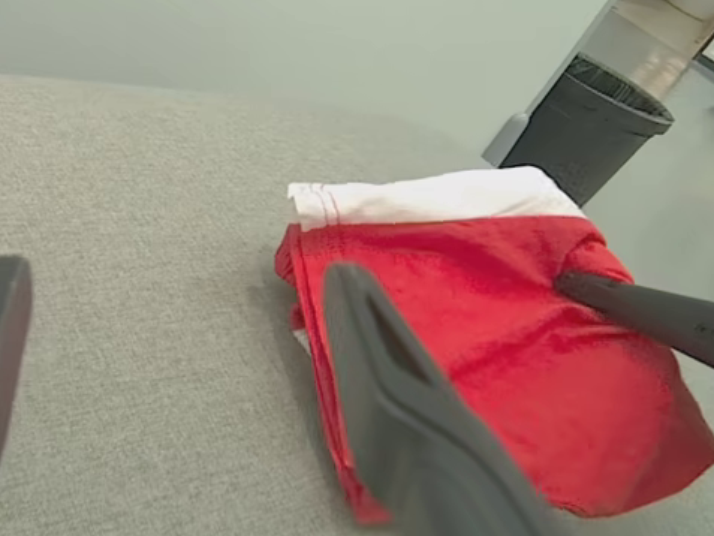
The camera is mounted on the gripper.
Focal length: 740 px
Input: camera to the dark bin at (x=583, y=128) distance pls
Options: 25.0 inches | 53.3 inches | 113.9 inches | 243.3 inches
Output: 53.3 inches
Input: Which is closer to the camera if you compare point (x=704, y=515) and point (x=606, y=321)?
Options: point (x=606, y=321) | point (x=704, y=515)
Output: point (x=606, y=321)
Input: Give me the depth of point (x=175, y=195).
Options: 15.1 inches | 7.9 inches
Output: 15.1 inches
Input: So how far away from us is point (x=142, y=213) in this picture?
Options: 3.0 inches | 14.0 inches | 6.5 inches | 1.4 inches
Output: 14.0 inches
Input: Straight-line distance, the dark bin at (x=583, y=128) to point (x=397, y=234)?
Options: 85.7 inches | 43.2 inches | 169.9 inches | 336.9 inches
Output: 43.2 inches
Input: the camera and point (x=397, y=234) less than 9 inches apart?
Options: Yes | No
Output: No
